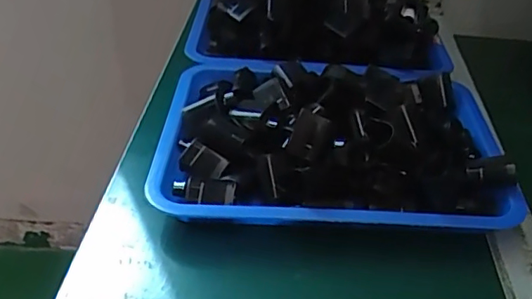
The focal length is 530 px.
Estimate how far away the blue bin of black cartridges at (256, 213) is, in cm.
51.5
